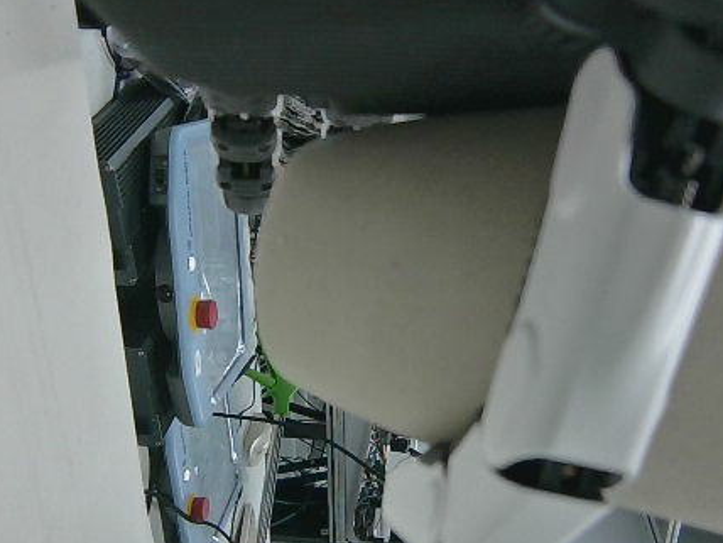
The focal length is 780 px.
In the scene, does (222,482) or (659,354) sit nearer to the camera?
(659,354)

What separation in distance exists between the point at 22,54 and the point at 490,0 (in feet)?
1.540

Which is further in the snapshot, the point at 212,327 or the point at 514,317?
the point at 212,327

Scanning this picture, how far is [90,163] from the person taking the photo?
1.875ft

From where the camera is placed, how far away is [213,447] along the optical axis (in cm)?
105.5

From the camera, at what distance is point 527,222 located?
3.85 inches

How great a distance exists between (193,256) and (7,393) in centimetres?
29.0

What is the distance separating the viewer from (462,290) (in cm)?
10.0

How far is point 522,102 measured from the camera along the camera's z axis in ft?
0.331

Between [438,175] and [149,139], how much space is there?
661 mm

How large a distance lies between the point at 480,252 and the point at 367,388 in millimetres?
26

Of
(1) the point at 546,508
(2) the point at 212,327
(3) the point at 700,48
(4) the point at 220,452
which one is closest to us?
(3) the point at 700,48

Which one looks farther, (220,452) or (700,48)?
(220,452)

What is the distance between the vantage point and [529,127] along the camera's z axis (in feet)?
0.335

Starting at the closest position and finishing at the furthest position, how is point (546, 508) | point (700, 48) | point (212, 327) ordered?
point (700, 48) < point (546, 508) < point (212, 327)

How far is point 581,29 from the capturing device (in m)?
0.077

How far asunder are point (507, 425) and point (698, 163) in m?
0.035

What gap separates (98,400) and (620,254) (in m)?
0.572

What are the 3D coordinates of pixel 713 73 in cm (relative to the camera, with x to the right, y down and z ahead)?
(3.1, -1.8, 7.0)

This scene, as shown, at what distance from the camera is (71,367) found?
0.550m

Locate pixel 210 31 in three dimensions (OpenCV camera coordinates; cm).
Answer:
(-1.7, -2.6, 8.8)

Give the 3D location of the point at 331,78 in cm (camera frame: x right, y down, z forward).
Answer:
(-0.4, -2.3, 9.5)

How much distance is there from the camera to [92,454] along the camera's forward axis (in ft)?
1.923
